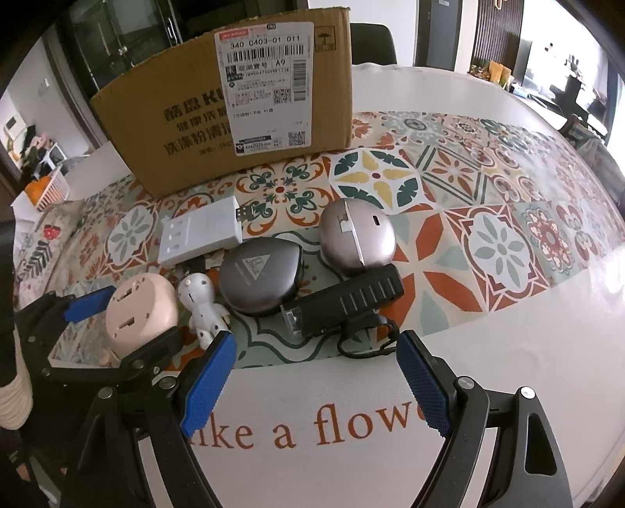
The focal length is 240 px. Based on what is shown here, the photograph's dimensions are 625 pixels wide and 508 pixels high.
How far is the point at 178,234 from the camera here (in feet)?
0.594

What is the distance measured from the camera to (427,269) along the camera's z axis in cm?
16.4

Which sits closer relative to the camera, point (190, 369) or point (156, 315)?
point (190, 369)

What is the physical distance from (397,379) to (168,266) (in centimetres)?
19.1

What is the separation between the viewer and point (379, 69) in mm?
391

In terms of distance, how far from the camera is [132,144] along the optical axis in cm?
15.5

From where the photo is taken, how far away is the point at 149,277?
0.478 ft

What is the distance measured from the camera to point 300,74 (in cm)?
14.9

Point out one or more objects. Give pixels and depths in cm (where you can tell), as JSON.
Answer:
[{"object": "tablecloth", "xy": [500, 250], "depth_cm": 16.4}, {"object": "sleeve", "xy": [12, 391]}]

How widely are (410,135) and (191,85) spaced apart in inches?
9.61

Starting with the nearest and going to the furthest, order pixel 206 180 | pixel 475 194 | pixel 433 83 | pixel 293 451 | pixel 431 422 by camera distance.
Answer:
1. pixel 431 422
2. pixel 293 451
3. pixel 475 194
4. pixel 206 180
5. pixel 433 83

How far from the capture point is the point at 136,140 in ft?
0.505

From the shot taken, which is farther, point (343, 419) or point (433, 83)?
point (433, 83)

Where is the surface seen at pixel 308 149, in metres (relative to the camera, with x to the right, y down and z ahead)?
(-0.007, -0.121, 0.223)

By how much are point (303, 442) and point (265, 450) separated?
26mm

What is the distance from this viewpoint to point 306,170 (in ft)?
0.729

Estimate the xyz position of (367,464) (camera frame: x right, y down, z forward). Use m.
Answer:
(0.031, 0.118, 0.108)

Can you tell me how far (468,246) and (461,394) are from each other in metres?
0.143
